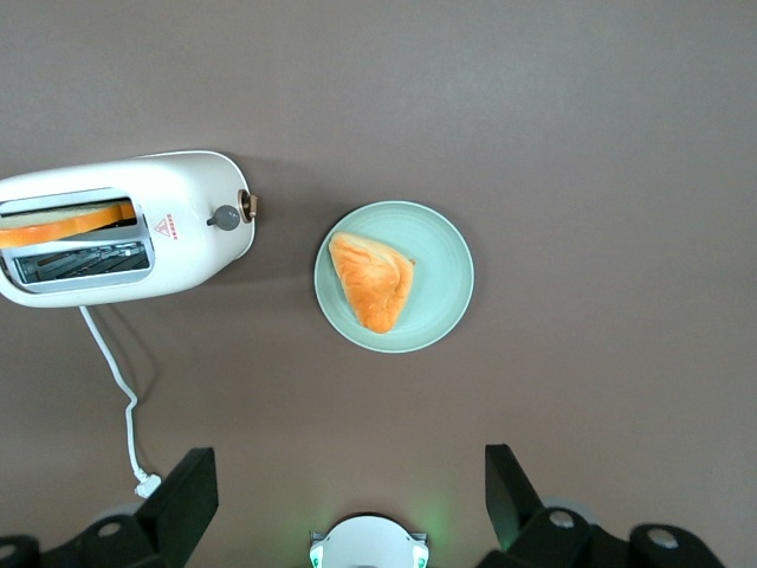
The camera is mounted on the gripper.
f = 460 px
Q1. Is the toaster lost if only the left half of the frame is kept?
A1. no

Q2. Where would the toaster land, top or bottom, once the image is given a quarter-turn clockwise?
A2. top

